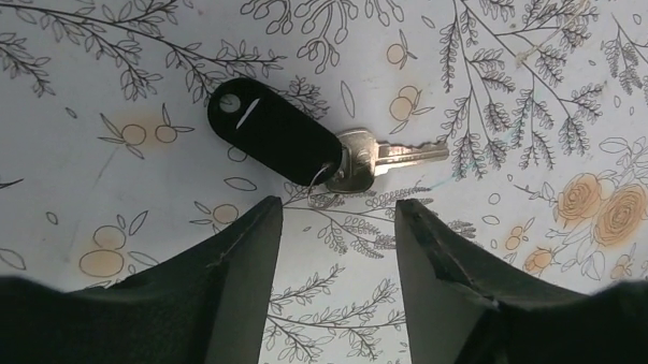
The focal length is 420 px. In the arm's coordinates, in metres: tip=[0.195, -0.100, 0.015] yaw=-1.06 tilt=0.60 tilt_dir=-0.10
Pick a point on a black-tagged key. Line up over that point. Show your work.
Black-tagged key: pixel (249, 115)
Going straight down, the gripper lands at: (328, 197)
Gap right in the image ≈ -0.026 m
Gap up in the image ≈ 0.035 m
Image right, in the arm's axes = (cos(yaw), sin(yaw)) = (cos(-1.06), sin(-1.06)) = (0.489, -0.872)
Image up, in the arm's axes = (-sin(yaw), cos(yaw)) = (0.872, 0.489)
Move = gap right · image right + gap up · image up = -0.026 · (0.489, -0.872) + 0.035 · (0.872, 0.489) = (0.018, 0.040) m
Goal = tip + move = (0.195, -0.100) + (0.018, 0.040) = (0.213, -0.060) m
Length of the move = √(0.018² + 0.040²) = 0.044 m
Already lined up (within 0.02 m)? 0.044 ≥ 0.02, so no
